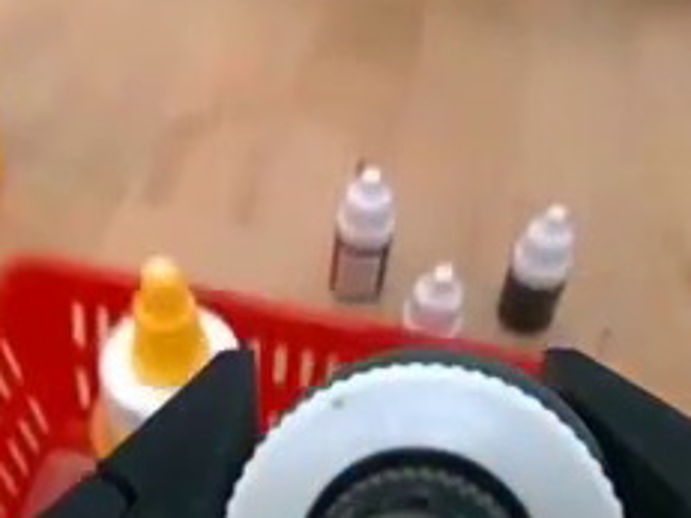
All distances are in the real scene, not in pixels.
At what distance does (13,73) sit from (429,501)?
1.215ft

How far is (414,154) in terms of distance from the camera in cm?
37.9

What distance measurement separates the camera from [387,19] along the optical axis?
1.443 feet

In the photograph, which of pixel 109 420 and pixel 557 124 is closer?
pixel 109 420

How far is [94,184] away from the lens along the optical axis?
0.353 metres

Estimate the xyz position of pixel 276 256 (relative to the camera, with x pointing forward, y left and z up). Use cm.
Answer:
(33.6, 2.4, 0.1)

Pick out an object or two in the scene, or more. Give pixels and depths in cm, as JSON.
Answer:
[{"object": "yellow-topped bottle", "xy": [151, 339], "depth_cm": 17.4}]

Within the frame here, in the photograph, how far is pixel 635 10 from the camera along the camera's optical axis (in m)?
0.462

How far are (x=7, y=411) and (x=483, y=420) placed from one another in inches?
8.23

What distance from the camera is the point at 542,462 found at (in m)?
0.066

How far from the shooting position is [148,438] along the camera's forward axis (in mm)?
83

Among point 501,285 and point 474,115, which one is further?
point 474,115

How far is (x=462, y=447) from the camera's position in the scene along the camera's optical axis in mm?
66

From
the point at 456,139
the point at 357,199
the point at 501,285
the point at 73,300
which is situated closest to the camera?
the point at 73,300

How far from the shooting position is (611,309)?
33.3 cm

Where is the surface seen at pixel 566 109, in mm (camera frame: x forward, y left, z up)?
(405, -92, 63)

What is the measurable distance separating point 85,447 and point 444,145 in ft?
0.612

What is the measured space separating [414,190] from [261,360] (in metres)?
0.134
